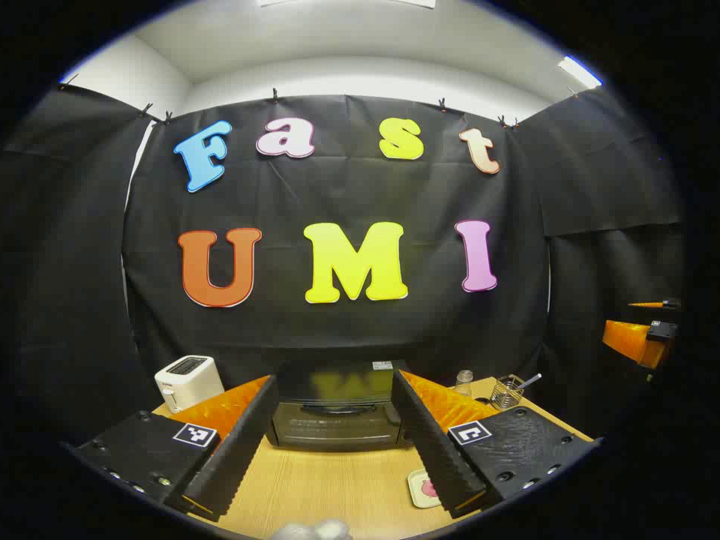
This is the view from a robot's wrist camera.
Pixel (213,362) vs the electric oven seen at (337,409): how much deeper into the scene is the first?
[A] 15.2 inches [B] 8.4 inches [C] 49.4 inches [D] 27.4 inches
B
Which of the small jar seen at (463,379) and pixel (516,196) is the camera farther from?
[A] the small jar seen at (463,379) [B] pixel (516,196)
B
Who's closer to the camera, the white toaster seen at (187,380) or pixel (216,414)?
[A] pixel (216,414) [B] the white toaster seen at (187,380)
A
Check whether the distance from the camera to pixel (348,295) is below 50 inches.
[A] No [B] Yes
B
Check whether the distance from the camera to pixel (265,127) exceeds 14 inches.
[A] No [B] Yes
B
